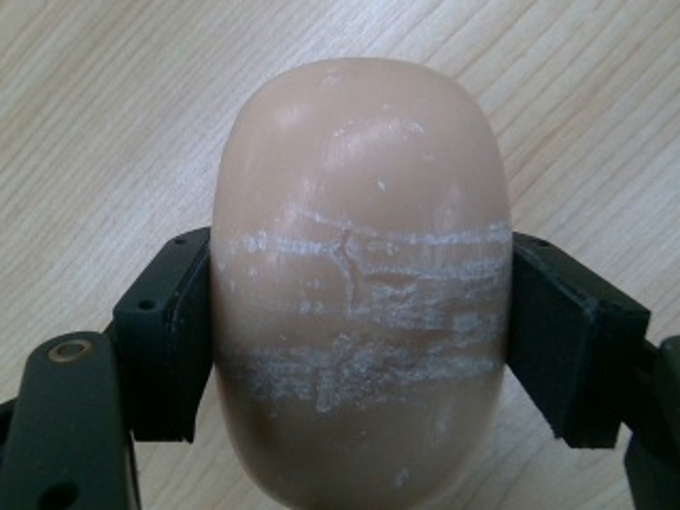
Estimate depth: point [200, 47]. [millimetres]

130 millimetres

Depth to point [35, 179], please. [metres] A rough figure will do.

0.13 metres

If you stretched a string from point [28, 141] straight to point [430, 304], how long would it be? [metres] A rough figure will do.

0.13 metres

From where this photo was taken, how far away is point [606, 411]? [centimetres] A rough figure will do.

7 centimetres

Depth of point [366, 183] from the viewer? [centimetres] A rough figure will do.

7 centimetres

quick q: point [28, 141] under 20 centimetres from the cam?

Yes

